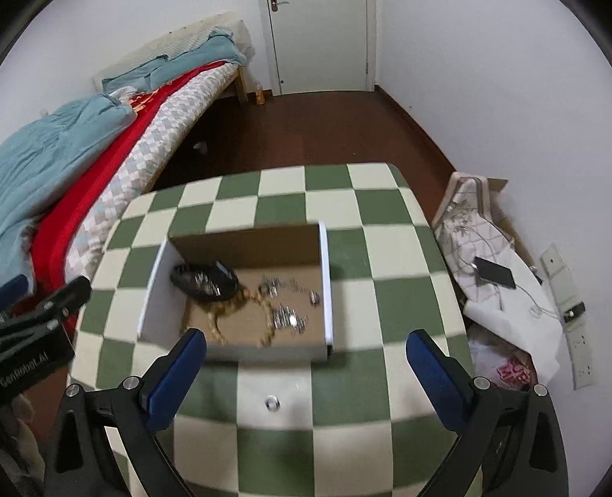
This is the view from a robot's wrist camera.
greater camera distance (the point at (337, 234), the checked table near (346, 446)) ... The point at (337, 234)
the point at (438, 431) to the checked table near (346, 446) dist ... 9.7 centimeters
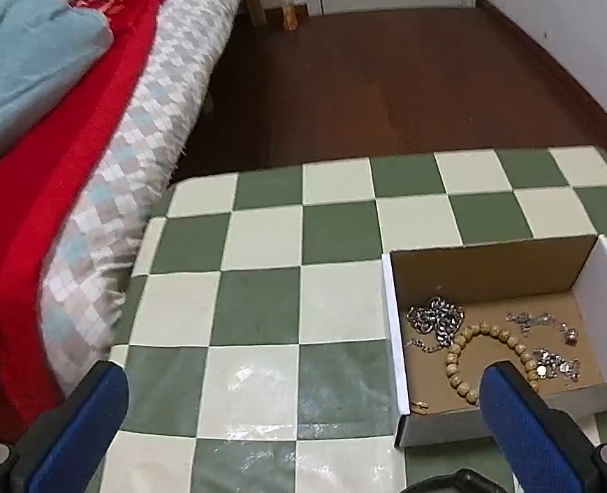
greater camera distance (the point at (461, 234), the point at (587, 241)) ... The point at (461, 234)
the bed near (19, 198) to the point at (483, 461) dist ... 55.8 centimeters
